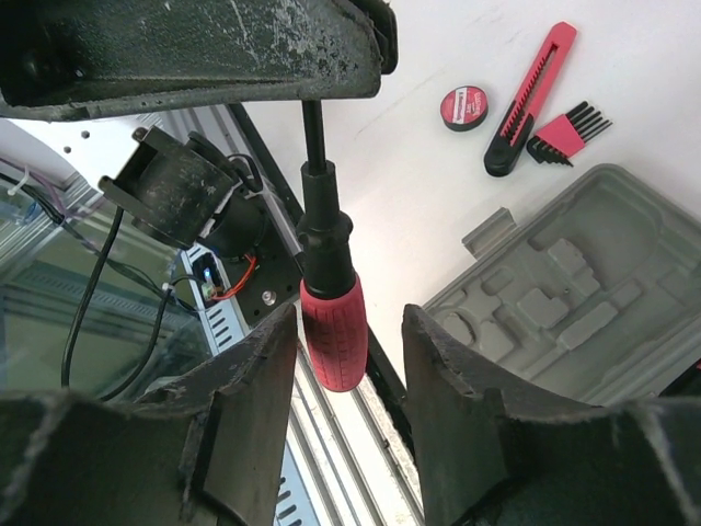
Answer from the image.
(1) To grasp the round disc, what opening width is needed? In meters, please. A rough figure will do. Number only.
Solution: 0.04
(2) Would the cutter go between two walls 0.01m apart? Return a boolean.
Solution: False
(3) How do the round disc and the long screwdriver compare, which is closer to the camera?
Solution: long screwdriver
